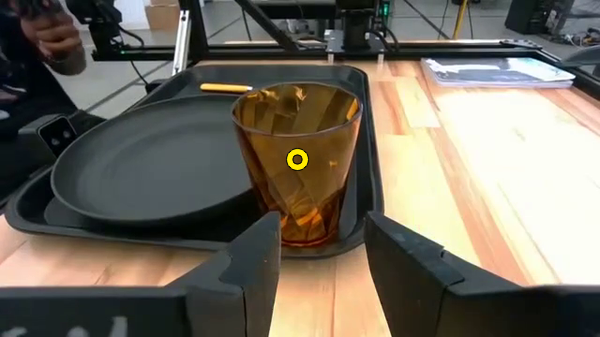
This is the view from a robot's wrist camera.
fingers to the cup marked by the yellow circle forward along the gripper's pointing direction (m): 0.081
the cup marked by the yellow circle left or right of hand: left
